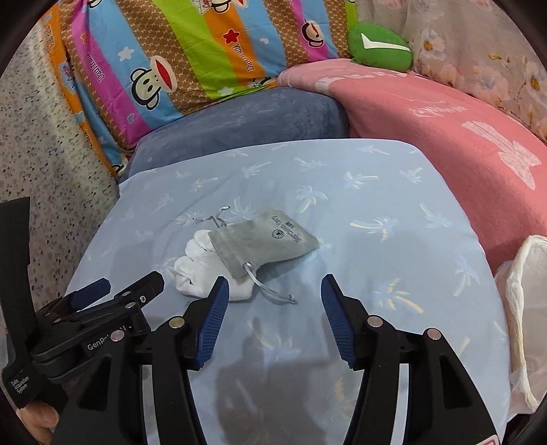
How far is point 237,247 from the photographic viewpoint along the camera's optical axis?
194mm

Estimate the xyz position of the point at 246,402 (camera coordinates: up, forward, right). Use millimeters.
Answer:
(-138, 128, -23)

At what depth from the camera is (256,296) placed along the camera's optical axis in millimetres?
192

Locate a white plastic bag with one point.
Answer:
[523,308]

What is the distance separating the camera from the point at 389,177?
0.27 meters

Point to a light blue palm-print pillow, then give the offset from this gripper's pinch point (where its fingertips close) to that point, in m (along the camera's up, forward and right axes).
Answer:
(376, 205), offset (0.067, 0.109, 0.123)

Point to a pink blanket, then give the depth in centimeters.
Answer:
(444, 136), 27.7 centimeters

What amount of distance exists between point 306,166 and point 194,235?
192mm

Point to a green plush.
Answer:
(379,47)

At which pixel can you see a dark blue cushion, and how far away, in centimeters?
(239,119), 56.9 centimeters

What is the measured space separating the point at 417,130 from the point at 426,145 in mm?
38

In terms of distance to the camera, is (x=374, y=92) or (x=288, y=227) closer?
(x=288, y=227)

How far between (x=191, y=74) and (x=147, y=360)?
906 millimetres

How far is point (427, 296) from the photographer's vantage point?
0.15m

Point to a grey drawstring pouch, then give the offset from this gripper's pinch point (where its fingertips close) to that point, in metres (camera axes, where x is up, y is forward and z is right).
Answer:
[263, 241], offset (0.026, 0.082, -0.013)

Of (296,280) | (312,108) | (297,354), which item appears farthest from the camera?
(312,108)

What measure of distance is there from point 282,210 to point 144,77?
0.79 metres

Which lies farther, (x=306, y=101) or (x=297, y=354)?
(x=306, y=101)

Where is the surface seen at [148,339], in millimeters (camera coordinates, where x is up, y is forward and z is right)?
(-46, 69, -53)

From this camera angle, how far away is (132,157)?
709 millimetres

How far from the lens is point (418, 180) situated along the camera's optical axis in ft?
0.83

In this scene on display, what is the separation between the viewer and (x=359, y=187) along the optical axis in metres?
0.26

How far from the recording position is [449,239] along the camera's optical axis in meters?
0.18
